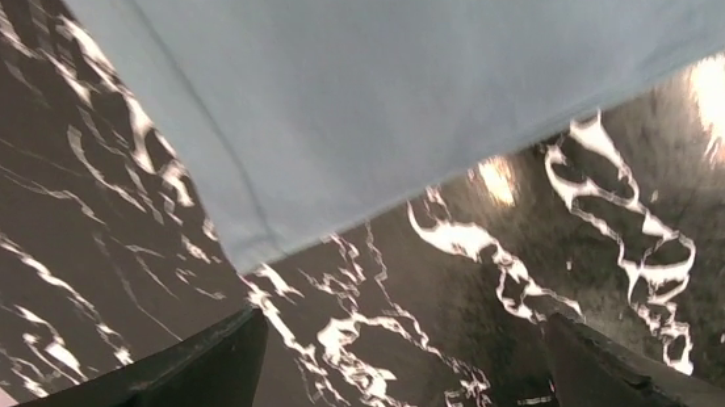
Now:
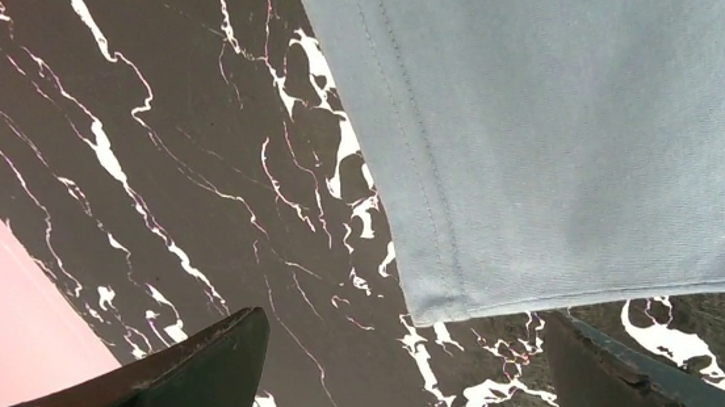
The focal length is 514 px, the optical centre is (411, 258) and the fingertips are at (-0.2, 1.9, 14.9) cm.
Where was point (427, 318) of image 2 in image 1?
[245, 261]
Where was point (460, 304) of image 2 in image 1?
[270, 241]
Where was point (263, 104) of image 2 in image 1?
[60, 97]
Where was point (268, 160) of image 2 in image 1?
[85, 152]
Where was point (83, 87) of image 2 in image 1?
out of view
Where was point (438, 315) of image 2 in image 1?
[254, 256]
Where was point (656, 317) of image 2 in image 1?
[437, 216]
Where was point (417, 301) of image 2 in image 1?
[232, 247]
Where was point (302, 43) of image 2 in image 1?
[67, 27]
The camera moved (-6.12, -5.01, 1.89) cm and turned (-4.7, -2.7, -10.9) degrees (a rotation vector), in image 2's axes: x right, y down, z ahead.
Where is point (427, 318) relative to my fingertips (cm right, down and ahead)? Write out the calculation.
Match in image 1: (245, 261)
Lens distortion: small
Without the rotation = (245, 261) rotated by (4.7, 2.7, 10.9) degrees = (277, 190)
Parallax in x = 277 - 427 = -150 px
Pixels from centre = 277 - 411 = -134 px
Depth = (focal length * move right - pixels from centre * move ahead) / parallax = (514 * (-6.12) - (-134) * 1.89) / (-150) = (-3145.68 - (-253.26)) / (-150) = -2892.42 / (-150) = 19.3 cm
Right of the camera = (x - centre x) * depth / focal length = (427 - 411) * 19.3 / 514 = 0.6 cm
Down from the camera = (y - centre y) * depth / focal length = (318 - 258) * 19.3 / 514 = 2.3 cm
From the fingertips = (right, down, depth) - fingertips = (0.6, 2.3, 19.3) - (-0.2, 1.9, 14.9) = (0.8, 0.4, 4.4) cm
Is that point where the fingertips would close? no
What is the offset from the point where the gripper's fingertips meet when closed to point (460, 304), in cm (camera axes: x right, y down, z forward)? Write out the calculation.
Match in image 1: (270, 241)
Lens distortion: small
Without the rotation = (270, 241) rotated by (4.7, 2.7, 10.9) degrees = (304, 175)
Parallax in x = 304 - 460 = -156 px
Pixels from centre = 304 - 411 = -107 px
Depth = (focal length * move right - pixels from centre * move ahead) / parallax = (514 * (-6.12) - (-107) * 1.89) / (-156) = (-3145.68 - (-202.23)) / (-156) = -2943.45 / (-156) = 18.9 cm
Right of the camera = (x - centre x) * depth / focal length = (460 - 411) * 18.9 / 514 = 1.8 cm
Down from the camera = (y - centre y) * depth / focal length = (304 - 258) * 18.9 / 514 = 1.7 cm
From the fingertips = (right, down, depth) - fingertips = (1.8, 1.7, 18.9) - (-0.2, 1.9, 14.9) = (2.0, -0.2, 4.0) cm
Is that point where the fingertips would close? no
